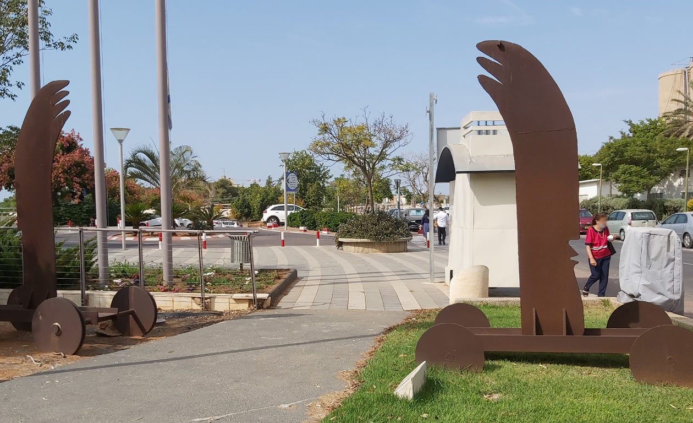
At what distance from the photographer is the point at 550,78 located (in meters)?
5.19

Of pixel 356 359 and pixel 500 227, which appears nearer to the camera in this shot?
pixel 356 359

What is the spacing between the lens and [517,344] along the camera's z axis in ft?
16.5

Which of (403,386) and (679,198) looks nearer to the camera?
(403,386)

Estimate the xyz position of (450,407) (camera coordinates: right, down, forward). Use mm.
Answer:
(750, 1419, 4140)

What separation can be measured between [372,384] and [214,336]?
9.62ft

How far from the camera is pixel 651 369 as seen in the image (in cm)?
468

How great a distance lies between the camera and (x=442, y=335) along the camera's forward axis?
5068 mm

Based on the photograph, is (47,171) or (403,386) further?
(47,171)

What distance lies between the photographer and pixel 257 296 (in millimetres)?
9253

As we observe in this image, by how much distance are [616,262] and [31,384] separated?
55.4 feet

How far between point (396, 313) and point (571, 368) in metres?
3.81

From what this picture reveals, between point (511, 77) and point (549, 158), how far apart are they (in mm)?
824

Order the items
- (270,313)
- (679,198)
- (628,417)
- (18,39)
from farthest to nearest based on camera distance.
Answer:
(679,198), (18,39), (270,313), (628,417)

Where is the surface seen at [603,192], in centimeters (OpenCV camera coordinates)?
(2430, -180, 5431)

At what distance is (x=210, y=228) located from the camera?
1031 inches

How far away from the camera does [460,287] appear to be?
9.02m

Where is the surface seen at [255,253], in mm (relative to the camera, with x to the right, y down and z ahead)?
(-3206, 1462, 20222)

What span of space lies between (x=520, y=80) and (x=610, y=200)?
146 feet

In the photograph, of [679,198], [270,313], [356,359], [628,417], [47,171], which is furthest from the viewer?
[679,198]

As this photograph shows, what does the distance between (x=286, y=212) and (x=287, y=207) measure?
6.98 m

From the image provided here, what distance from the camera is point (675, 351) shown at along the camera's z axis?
4638 millimetres

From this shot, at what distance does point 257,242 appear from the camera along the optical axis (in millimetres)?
27149
